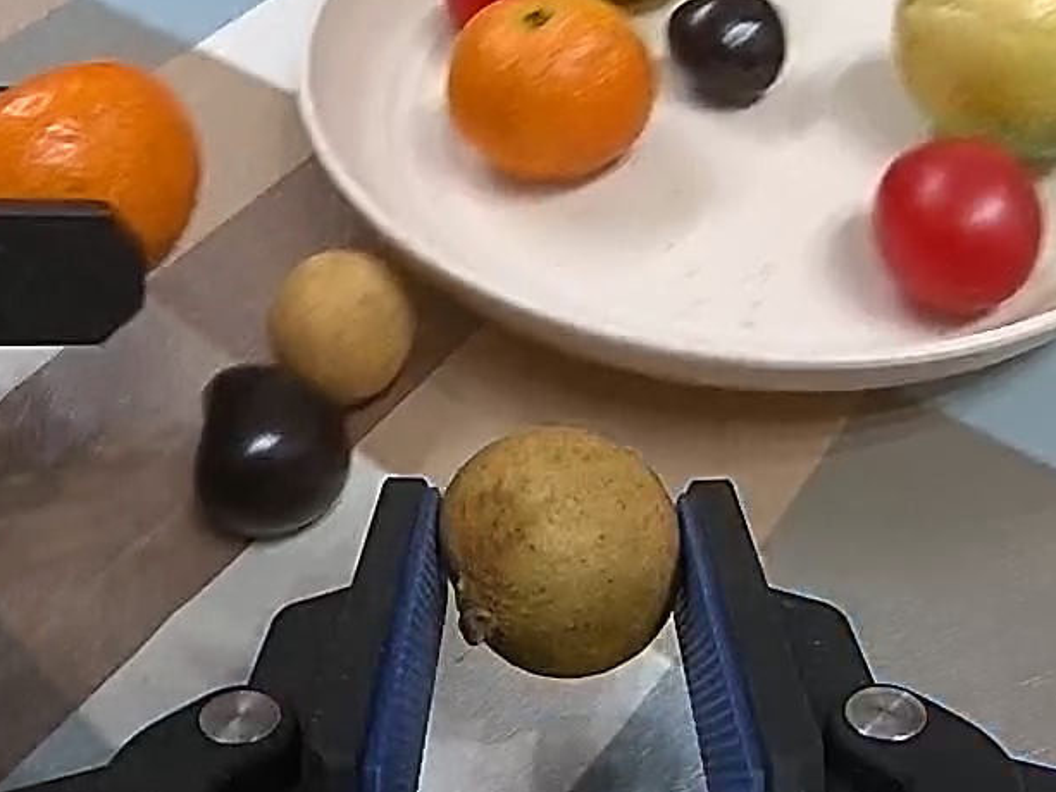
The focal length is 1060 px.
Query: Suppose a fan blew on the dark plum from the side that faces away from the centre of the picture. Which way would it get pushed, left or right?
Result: right
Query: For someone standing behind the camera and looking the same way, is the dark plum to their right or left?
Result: left
